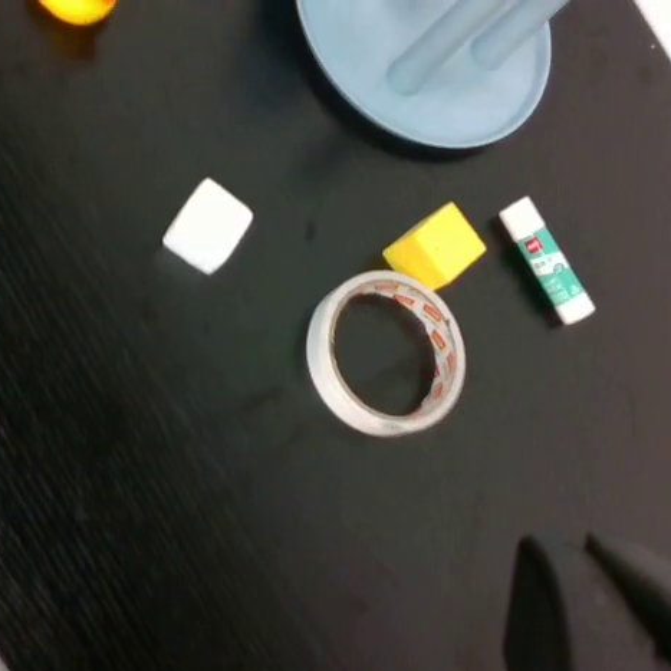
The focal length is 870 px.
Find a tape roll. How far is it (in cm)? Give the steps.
Pixel: (388, 355)
Edges: (365, 273), (405, 433)
Size in the image = √((405 − 365)² + (433 − 273)²) = 165 px
Real size ≈ 9.4 cm
Distance = focal length × real size ÷ size in the image = 870 × 9.4 ÷ 165 = 49.6 cm
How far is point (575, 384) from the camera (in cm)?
56.0
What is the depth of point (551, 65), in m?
0.610
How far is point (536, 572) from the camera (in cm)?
10.4
